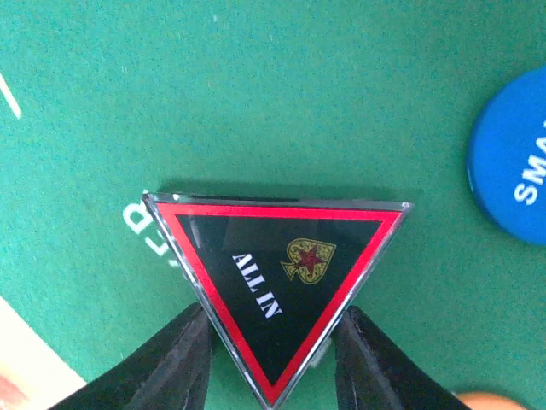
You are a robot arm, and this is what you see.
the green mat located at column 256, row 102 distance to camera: 4 in
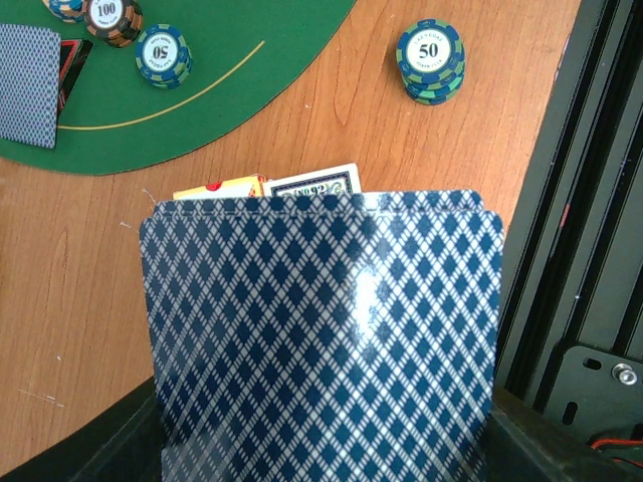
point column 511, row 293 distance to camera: 11 in
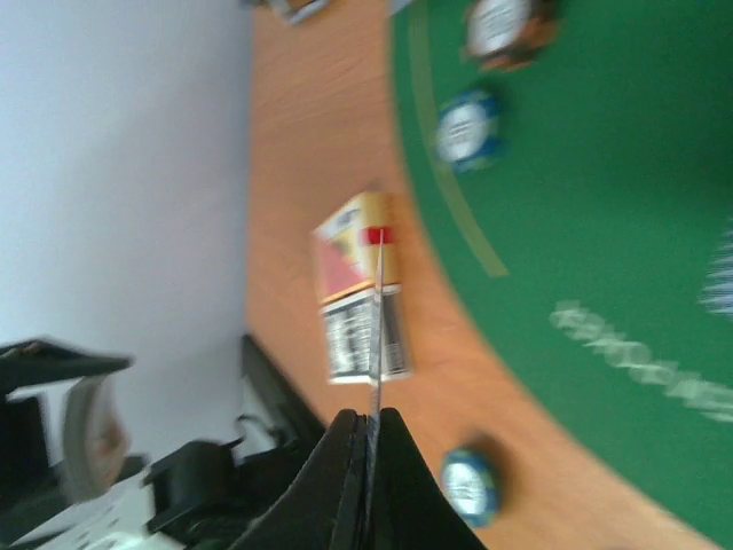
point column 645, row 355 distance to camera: 7 in
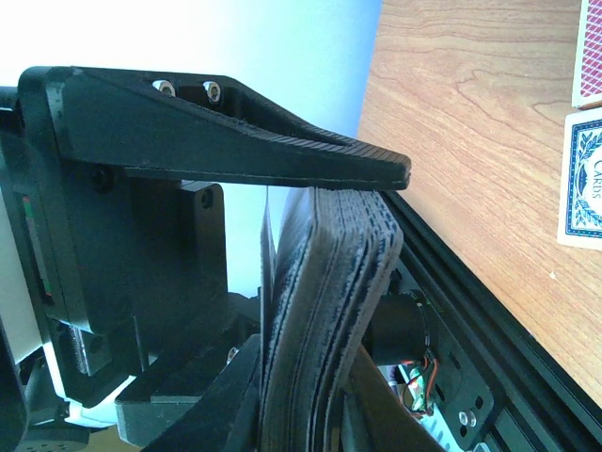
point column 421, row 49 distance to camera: 14 in
